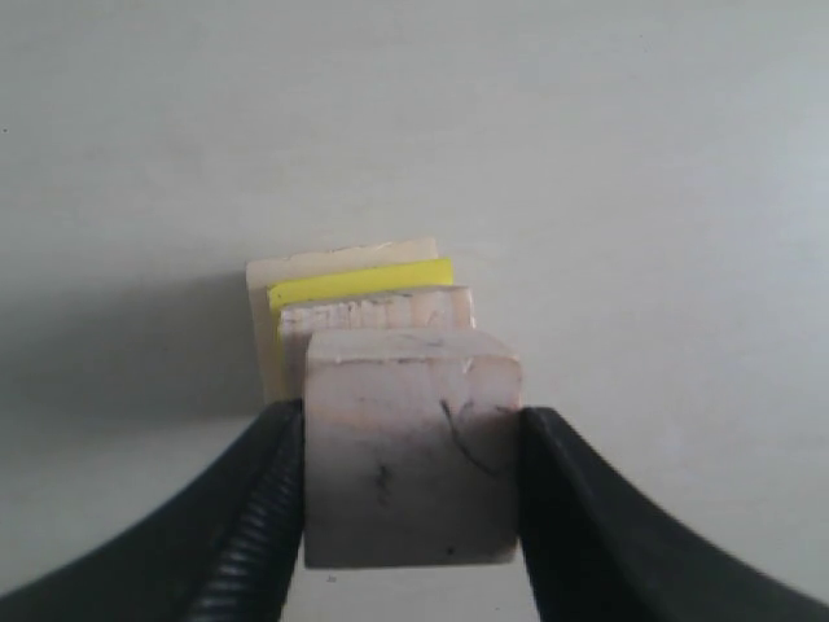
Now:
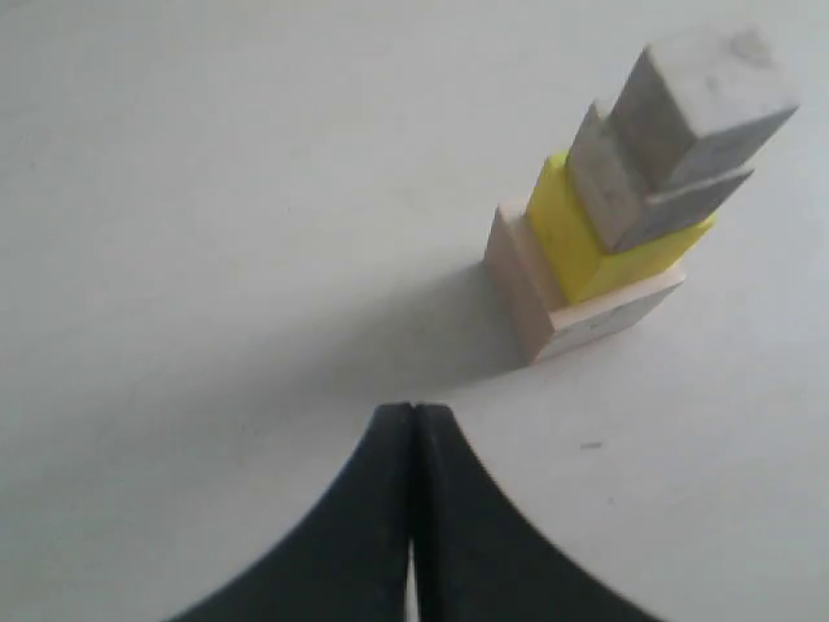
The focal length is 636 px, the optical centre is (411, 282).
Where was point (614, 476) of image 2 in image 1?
hidden
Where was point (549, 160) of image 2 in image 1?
[272, 288]
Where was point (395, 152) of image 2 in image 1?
[178, 75]
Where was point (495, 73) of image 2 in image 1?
out of view
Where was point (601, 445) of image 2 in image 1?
hidden
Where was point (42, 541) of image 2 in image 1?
out of view
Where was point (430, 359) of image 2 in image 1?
[157, 384]
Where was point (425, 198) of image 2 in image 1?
[205, 159]
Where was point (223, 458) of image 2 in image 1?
out of view
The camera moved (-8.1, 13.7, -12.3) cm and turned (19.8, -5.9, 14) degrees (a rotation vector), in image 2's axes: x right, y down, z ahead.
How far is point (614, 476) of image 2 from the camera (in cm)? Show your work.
In image 1: hidden, so can't triangulate
Depth ~ 39.6 cm
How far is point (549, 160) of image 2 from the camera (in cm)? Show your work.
In image 1: (272, 288)
Lens distortion: small
With the camera's turn undone = (272, 288) rotated by (-19.8, 5.9, -14) degrees = (366, 542)
Shift in y = 542 - 160 = 382 px
Pixels from centre = 542 - 282 = 260 px
Depth = (focal length * move down - pixels from centre * move ahead) / shift = (636 * 13.7 - 260 * (-12.3)) / 382 = (8713.2 - (-3198)) / 382 = 11911.2 / 382 = 31.2 cm
